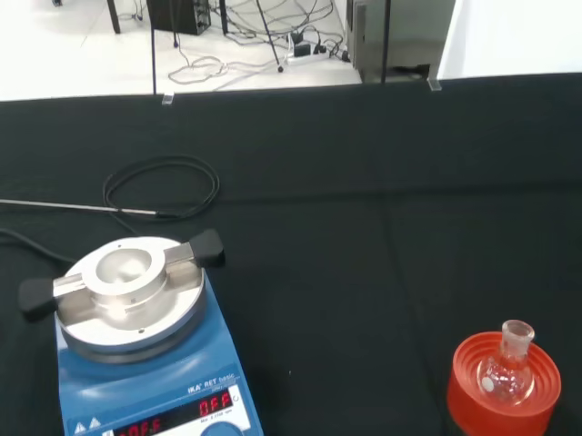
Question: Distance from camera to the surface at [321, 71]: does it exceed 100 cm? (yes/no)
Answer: Yes

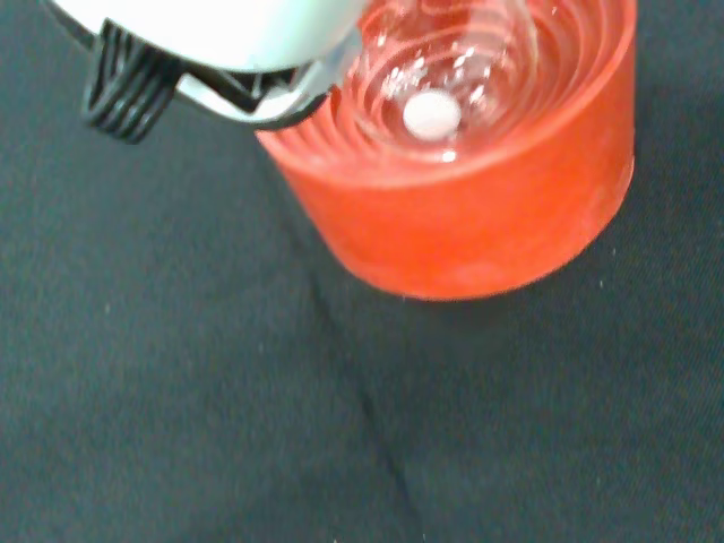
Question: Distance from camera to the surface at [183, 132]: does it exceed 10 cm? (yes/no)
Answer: Yes

